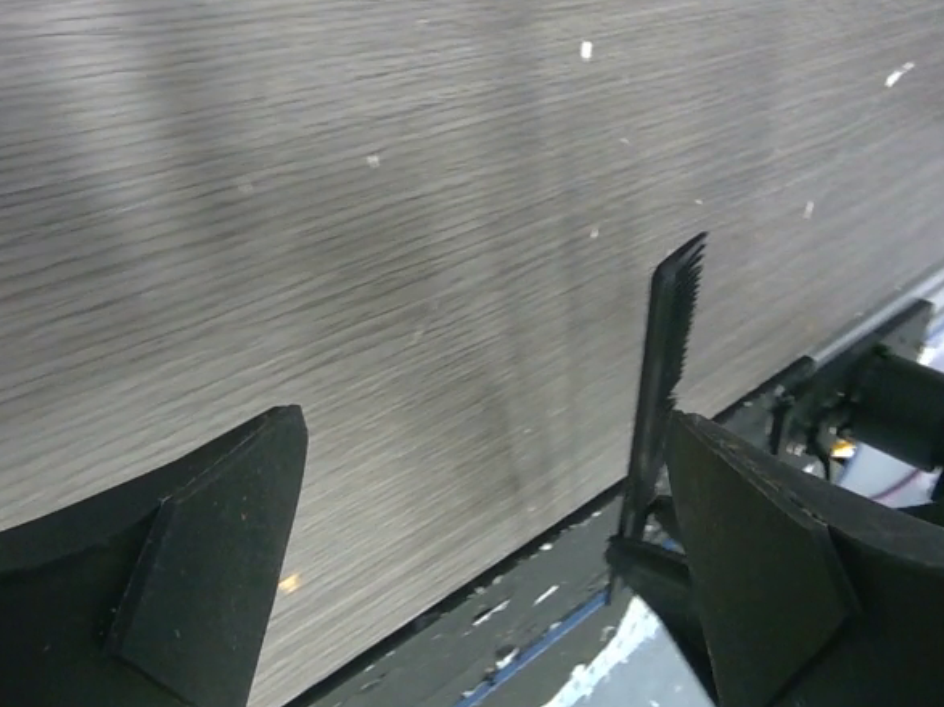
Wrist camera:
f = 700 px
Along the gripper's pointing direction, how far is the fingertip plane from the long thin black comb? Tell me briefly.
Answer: The long thin black comb is 43 millimeters ahead.
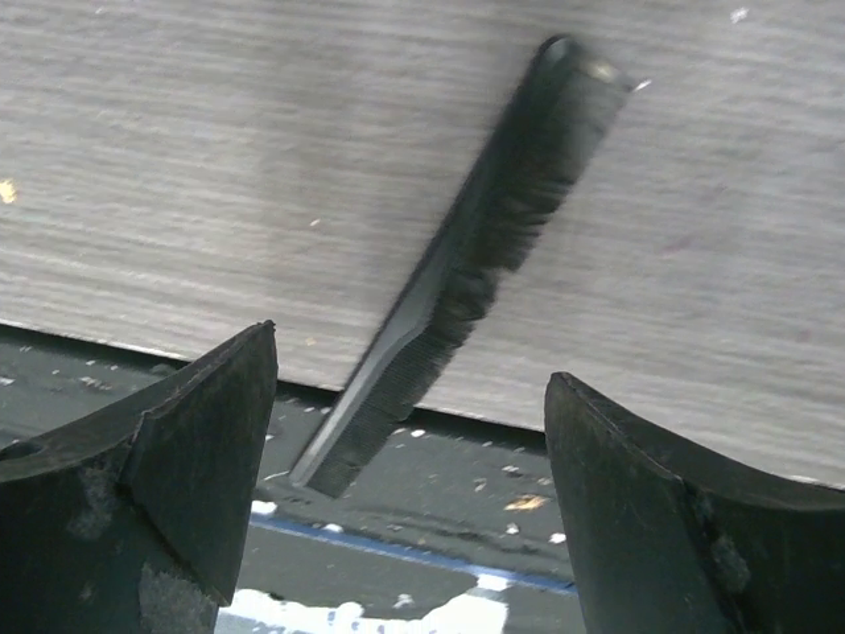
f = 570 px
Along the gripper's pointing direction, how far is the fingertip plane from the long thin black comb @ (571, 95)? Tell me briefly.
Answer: The long thin black comb is 49 millimeters ahead.
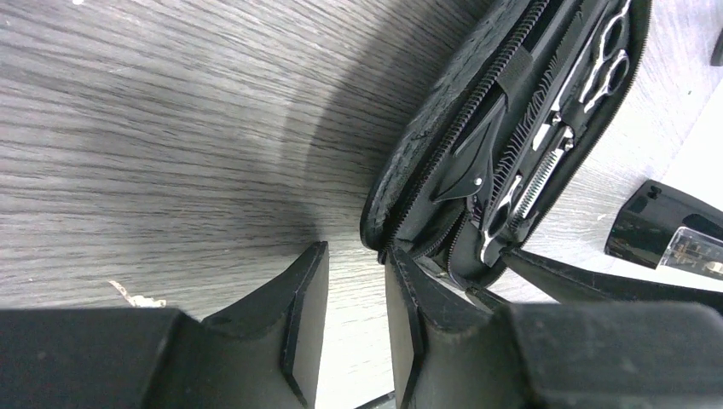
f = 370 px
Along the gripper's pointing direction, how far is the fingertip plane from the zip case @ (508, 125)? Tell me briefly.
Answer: The zip case is 71 millimeters ahead.
